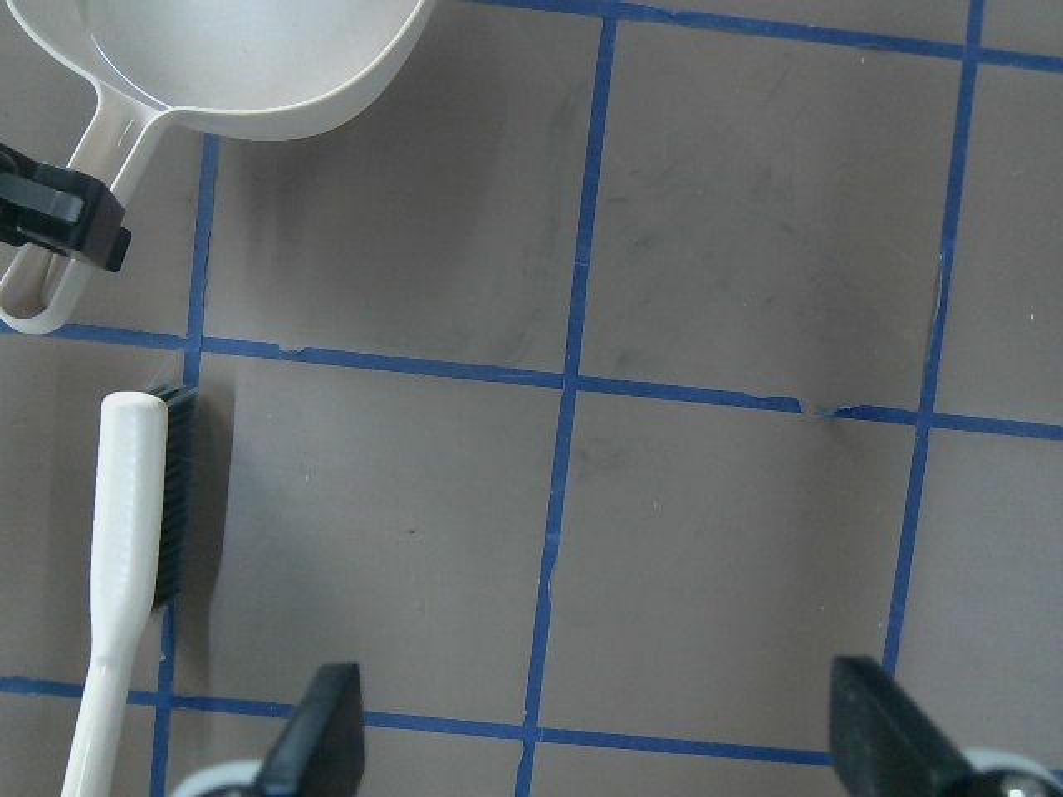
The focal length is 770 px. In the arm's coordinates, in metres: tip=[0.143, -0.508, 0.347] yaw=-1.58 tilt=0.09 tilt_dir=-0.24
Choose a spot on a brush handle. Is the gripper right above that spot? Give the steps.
Brush handle: pixel (130, 465)
Spot straight below the gripper: (545, 483)
Error right in the picture ≈ -0.241 m
Error up in the picture ≈ 0.021 m
Picture right, in the arm's axes = (cos(yaw), sin(yaw)) = (cos(-1.58), sin(-1.58)) = (-0.009, -1.000)
Picture up, in the arm's axes = (-sin(yaw), cos(yaw)) = (1.000, -0.009)
Move = error right × picture right + error up × picture up = -0.241 × (-0.009, -1.000) + 0.021 × (1.000, -0.009) = (0.023, 0.241) m
New position = tip + move = (0.143, -0.508) + (0.023, 0.241) = (0.166, -0.267) m
Distance to move = √(0.023² + 0.241²) = 0.242 m
Lined up (within 0.02 m)? 0.242 ≥ 0.02, so no
